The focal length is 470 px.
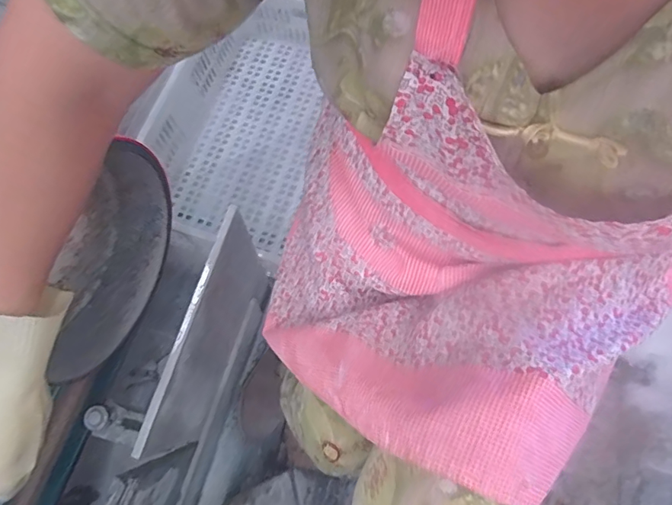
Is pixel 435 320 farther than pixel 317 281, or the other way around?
pixel 317 281

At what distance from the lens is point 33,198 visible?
26.3 cm

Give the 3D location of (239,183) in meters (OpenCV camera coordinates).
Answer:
(-0.216, -0.155, 1.066)

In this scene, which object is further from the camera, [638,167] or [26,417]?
[26,417]

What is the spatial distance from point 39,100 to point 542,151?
0.830 ft

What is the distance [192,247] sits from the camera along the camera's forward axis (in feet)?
3.23

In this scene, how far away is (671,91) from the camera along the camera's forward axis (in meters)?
0.18

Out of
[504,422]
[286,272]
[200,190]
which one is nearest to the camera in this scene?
[504,422]

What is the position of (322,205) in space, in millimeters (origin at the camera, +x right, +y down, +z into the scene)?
(-12, -43, 436)

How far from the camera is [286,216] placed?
1021 millimetres

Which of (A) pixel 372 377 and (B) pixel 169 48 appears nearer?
(B) pixel 169 48

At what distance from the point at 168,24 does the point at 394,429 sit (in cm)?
25.6

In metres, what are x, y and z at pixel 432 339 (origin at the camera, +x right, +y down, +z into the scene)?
(0.072, 0.065, 0.356)

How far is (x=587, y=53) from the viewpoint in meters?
0.20

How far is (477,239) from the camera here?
0.35 m

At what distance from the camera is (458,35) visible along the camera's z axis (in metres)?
0.19

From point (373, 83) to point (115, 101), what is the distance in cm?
14.7

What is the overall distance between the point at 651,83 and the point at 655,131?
20 mm

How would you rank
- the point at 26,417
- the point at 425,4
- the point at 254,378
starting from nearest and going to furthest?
1. the point at 425,4
2. the point at 26,417
3. the point at 254,378

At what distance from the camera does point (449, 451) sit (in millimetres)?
275

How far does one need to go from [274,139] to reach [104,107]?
834 millimetres

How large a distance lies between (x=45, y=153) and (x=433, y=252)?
0.913 ft

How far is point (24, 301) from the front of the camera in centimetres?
30.4
